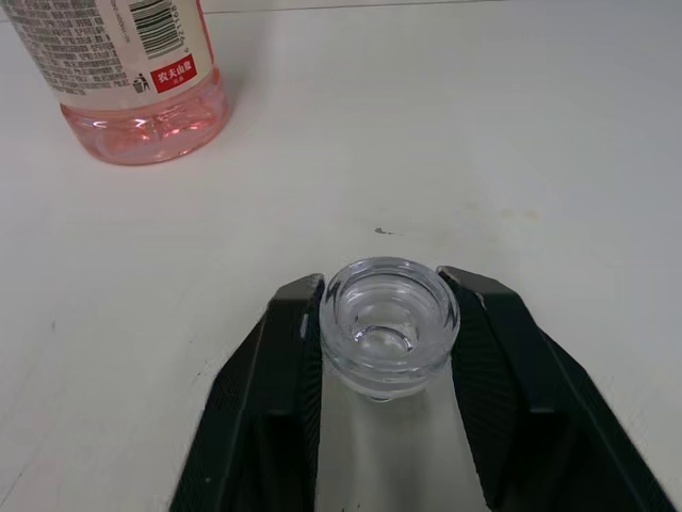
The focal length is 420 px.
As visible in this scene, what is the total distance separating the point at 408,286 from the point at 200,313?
62mm

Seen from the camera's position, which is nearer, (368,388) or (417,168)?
(368,388)

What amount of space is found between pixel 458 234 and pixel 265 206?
0.065m

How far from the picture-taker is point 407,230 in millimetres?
137

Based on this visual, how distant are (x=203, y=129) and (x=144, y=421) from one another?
114 mm

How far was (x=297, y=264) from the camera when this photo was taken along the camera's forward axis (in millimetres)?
129

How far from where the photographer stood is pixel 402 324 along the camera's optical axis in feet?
0.298

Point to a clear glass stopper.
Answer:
(389,332)

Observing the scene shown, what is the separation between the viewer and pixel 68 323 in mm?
117

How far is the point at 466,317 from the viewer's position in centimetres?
8.1

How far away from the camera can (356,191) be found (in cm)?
14.9

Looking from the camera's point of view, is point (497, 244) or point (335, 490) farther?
point (497, 244)

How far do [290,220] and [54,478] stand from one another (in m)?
0.091

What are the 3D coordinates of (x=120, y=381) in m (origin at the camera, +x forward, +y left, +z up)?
(0.106, 0.056, -0.033)

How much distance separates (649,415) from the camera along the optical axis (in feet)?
0.313

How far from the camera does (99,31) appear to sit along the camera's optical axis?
0.418 feet

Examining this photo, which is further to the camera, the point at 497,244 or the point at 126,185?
the point at 126,185

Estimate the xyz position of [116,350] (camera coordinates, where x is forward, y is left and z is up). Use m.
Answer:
(0.111, 0.060, -0.026)
